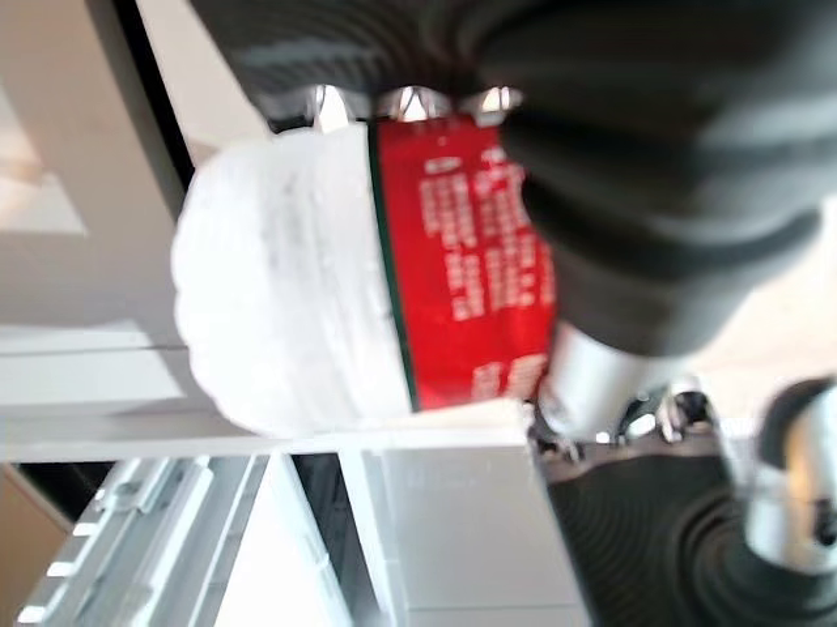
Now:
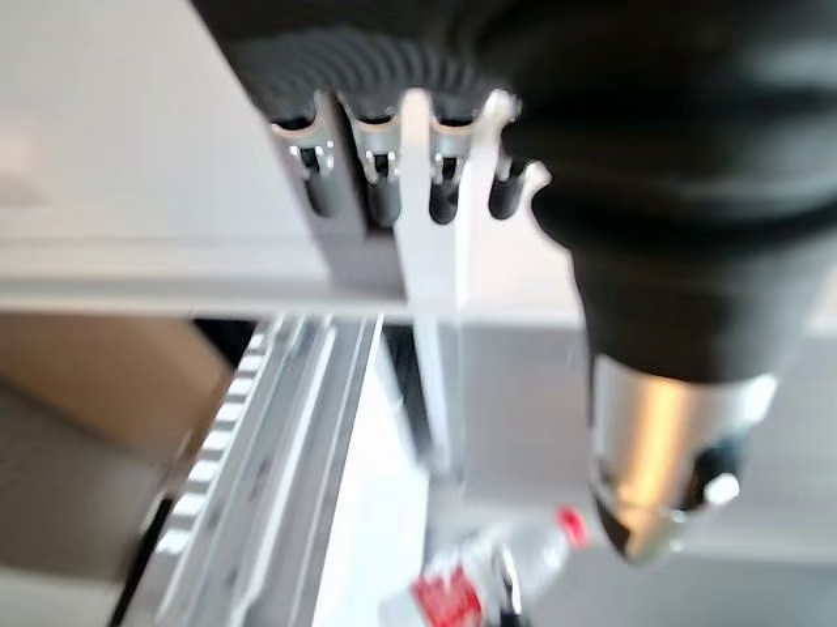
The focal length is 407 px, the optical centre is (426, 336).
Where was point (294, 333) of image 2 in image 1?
[151, 481]
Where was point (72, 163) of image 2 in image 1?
out of view
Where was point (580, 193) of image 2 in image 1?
on the gripper
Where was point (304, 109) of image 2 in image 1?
on the gripper
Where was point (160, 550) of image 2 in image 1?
out of view
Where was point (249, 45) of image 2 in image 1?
on the gripper
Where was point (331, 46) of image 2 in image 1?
on the gripper
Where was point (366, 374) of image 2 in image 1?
[247, 533]
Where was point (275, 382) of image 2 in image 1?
[110, 556]
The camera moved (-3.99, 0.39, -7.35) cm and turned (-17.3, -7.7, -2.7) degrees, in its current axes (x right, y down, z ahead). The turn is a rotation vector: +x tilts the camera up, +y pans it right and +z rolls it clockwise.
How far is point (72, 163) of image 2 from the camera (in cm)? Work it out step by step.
Match in image 1: out of view, so can't triangulate
Depth ≈ 29.4 cm
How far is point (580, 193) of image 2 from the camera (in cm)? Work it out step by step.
Match in image 1: it moves with the camera, so can't triangulate
Depth ≈ 6.0 cm
